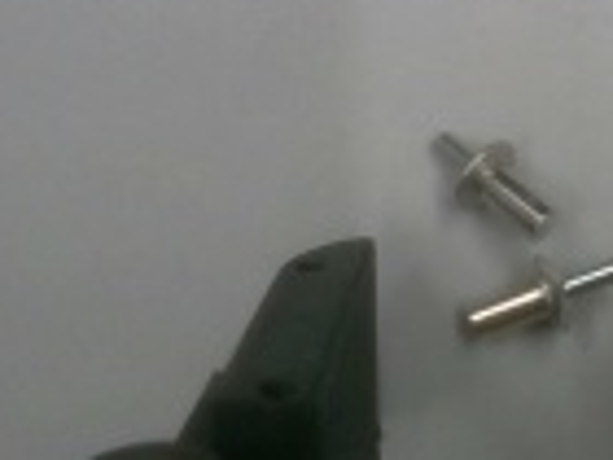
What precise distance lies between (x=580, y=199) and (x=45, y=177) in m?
0.06

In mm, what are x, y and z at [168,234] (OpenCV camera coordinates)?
(-15, 1, 116)

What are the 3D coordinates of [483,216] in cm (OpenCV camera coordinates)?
(2.1, -0.2, 11.2)

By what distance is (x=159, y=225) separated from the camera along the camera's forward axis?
11.6 cm

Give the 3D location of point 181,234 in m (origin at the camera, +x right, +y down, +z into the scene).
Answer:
(-0.014, 0.001, 0.116)

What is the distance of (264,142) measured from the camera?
0.12 metres

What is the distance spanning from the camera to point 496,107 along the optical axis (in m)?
0.11

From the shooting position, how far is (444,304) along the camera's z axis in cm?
11.2

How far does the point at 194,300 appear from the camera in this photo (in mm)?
115

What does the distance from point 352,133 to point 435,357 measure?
0.03m

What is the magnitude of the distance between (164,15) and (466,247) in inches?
1.75

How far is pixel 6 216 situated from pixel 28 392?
0.02 m

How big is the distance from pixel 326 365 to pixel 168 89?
53mm

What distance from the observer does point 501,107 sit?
0.365 ft

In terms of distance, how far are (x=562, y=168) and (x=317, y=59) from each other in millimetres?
32

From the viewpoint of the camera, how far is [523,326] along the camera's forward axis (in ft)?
0.36

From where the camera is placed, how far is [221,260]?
11.5cm

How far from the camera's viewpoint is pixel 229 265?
0.12m
